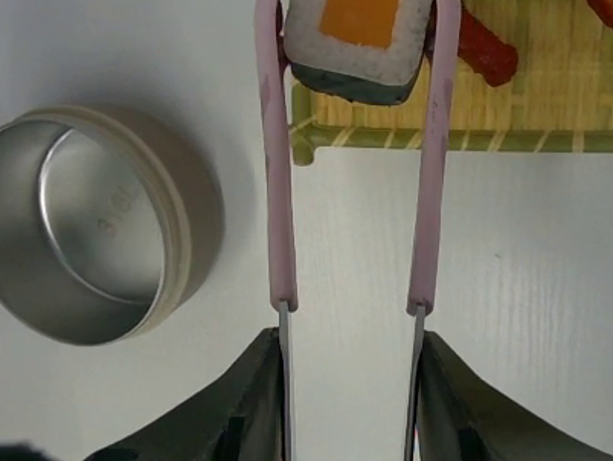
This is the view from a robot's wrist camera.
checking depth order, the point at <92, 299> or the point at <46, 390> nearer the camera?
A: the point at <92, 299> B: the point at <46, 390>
A: the point at <92, 299>

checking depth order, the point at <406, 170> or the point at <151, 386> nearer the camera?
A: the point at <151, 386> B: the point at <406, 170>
B: the point at <406, 170>

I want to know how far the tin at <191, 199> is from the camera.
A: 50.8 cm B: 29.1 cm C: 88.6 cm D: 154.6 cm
B: 29.1 cm

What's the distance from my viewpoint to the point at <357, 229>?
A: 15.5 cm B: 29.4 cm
B: 29.4 cm

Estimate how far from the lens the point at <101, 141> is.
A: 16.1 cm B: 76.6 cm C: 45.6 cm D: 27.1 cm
D: 27.1 cm

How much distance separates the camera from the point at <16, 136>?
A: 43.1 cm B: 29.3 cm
B: 29.3 cm

